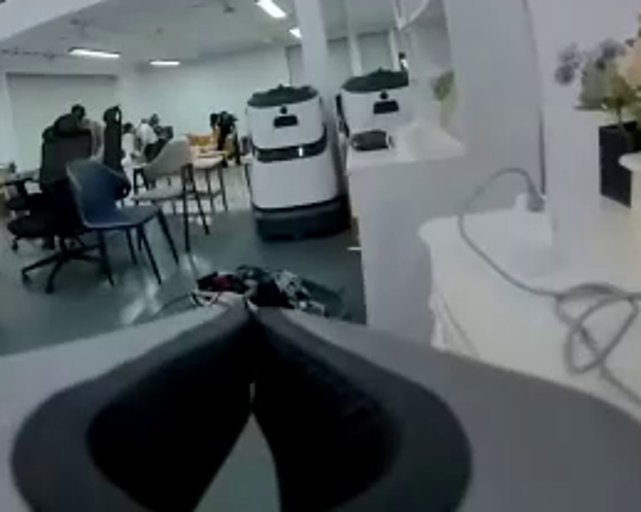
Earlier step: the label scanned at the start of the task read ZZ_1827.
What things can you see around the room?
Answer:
I can see chairs, tables, two white and dark machines, a cable on a white surface, flowers in a dark pot, and a dark jumbled pile on the floor.
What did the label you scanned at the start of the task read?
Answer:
The label read ZZ_1827.
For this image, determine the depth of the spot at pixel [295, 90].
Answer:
About 2.77 m
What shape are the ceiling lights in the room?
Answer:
Long and narrow
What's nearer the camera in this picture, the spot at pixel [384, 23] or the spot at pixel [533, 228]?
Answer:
The spot at pixel [533, 228]
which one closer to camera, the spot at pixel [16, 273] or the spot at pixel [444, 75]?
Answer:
The spot at pixel [444, 75]
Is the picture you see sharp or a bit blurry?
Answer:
The picture is a bit blurry, with little fine detail.
